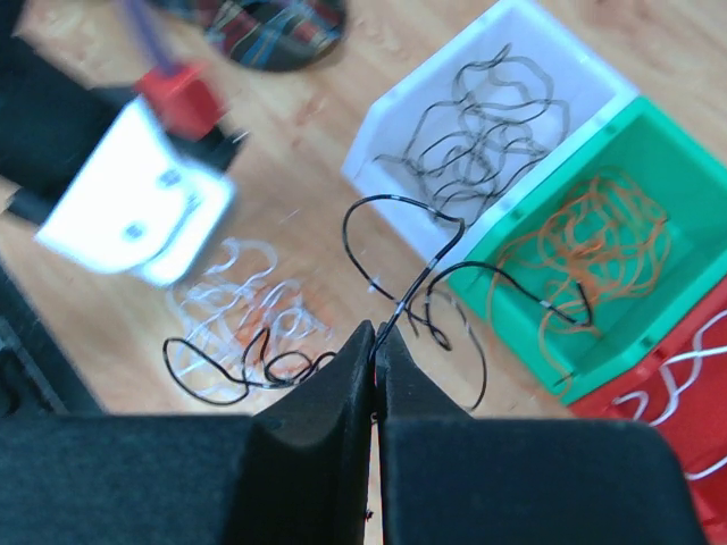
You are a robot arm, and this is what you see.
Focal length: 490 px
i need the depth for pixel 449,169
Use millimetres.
397 mm
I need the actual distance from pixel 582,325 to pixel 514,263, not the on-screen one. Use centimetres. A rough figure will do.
7 cm
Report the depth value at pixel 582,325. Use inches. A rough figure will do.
14 in
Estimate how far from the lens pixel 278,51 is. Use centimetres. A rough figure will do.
43 cm
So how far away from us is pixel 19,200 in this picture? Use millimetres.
226 mm
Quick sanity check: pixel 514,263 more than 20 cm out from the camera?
yes
